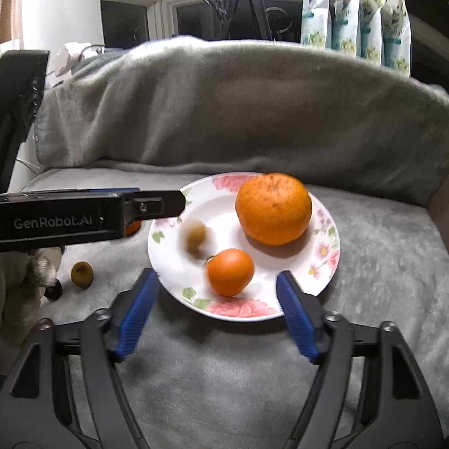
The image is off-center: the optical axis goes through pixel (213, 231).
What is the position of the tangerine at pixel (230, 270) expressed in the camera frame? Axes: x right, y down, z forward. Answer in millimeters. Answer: (10, 34, 136)
